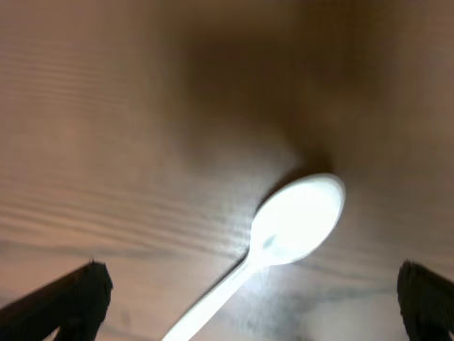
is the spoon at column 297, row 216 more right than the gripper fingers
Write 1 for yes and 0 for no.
1
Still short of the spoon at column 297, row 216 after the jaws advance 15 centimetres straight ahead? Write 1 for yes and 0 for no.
0
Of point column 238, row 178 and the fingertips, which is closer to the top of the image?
point column 238, row 178
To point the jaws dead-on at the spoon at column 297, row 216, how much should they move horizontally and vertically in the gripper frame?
right by 2.7 centimetres, then down by 2.7 centimetres
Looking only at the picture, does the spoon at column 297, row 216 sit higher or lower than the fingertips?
higher
